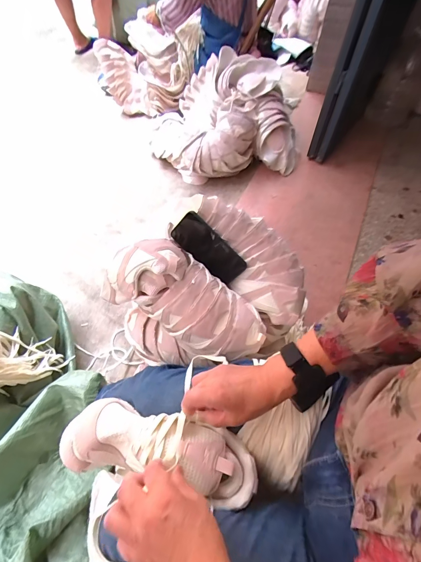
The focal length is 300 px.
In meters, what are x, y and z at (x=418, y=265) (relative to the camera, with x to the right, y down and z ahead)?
(0.196, -0.015, 0.285)

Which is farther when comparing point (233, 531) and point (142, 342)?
point (142, 342)

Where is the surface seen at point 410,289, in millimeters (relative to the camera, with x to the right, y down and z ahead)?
(188, 8, 284)

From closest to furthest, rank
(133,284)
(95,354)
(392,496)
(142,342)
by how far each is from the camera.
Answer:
(392,496) < (133,284) < (142,342) < (95,354)

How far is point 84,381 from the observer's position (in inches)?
28.63

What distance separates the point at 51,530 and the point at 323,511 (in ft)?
2.073

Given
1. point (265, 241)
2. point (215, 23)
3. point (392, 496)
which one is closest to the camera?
point (392, 496)

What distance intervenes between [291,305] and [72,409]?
0.573 metres

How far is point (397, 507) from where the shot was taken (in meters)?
0.213

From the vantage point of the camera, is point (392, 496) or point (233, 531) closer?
point (392, 496)

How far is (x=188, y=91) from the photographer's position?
1.338m

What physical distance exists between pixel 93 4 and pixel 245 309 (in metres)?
2.567

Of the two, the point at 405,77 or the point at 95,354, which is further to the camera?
the point at 405,77

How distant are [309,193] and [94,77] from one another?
5.941ft

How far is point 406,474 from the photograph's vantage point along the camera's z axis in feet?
0.683

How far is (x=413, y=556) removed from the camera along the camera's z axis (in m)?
0.189

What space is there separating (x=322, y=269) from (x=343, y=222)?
0.295 m

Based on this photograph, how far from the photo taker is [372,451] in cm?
26.1

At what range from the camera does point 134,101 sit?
1.717 metres

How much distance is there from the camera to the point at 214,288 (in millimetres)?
596

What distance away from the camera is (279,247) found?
26.09 inches

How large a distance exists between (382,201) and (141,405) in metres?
1.328

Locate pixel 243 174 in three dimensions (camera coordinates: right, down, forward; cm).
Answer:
(15.8, -50.0, 142.9)
